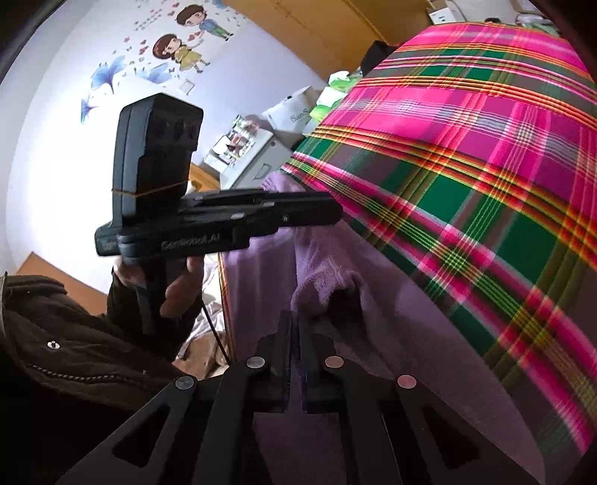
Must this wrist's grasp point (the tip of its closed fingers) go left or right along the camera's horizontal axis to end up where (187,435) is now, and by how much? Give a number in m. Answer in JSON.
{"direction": "left", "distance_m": 0.034}

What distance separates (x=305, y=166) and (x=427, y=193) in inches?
8.09

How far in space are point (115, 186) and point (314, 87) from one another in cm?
166.5

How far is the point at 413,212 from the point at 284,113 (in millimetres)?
1336

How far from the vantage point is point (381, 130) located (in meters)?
0.230

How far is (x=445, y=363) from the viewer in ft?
0.312

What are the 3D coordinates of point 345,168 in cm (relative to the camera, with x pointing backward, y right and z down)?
(-25.1, 5.5, -10.4)

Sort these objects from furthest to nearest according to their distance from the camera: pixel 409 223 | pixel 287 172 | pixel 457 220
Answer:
pixel 287 172 → pixel 409 223 → pixel 457 220

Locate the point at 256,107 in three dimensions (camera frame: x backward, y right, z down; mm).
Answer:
(-1287, -274, -1000)

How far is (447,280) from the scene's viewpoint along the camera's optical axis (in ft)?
0.405

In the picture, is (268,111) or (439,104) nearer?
(439,104)

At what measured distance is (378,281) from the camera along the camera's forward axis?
14.3cm

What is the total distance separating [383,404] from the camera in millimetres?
63

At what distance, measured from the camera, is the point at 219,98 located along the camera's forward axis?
1.176 m

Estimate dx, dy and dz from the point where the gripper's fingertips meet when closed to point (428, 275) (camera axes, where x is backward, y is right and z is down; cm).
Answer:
(-0.6, 8.6, -2.5)

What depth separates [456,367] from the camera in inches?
3.55

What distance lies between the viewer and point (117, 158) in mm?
94

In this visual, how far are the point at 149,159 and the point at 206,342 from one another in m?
0.726

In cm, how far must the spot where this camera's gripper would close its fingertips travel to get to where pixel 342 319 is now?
3.0

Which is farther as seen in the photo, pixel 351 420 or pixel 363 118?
pixel 363 118

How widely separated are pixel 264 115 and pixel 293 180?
1.289m

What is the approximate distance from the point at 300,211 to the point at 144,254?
0.099 metres

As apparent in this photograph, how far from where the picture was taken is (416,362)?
4.15 inches

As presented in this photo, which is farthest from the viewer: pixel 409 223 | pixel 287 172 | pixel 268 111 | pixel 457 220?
pixel 268 111

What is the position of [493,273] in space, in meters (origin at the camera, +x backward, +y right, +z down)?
(-0.100, 0.117, 0.010)

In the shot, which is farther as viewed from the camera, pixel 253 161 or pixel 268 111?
pixel 268 111

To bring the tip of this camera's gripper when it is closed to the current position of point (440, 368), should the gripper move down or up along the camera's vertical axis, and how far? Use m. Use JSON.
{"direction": "down", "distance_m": 0.023}
